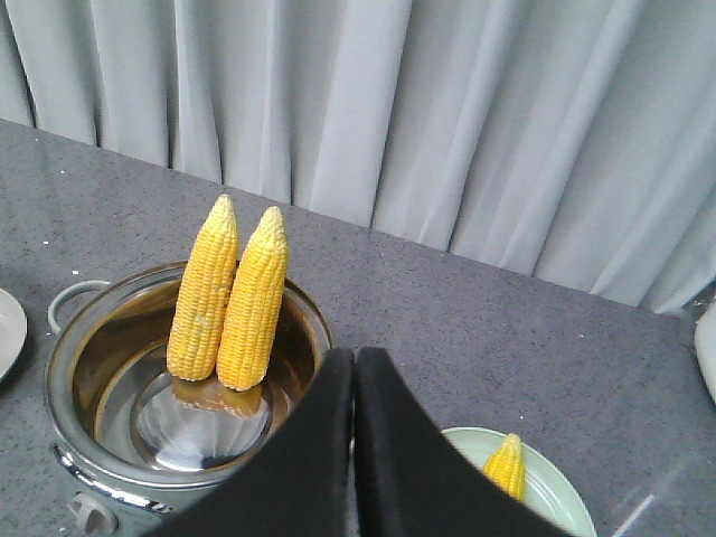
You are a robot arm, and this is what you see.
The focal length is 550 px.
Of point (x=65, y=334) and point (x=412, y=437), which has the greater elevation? point (x=412, y=437)
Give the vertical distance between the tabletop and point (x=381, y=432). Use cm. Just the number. 44.7
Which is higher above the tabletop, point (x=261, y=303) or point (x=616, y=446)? point (x=261, y=303)
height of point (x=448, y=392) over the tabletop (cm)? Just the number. 0.0
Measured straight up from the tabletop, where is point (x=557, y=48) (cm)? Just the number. 30.5
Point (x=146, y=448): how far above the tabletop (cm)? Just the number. 4.3
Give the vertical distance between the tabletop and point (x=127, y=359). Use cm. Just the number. 6.3
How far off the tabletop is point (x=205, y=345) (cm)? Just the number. 9.2
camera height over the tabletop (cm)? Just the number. 51.9
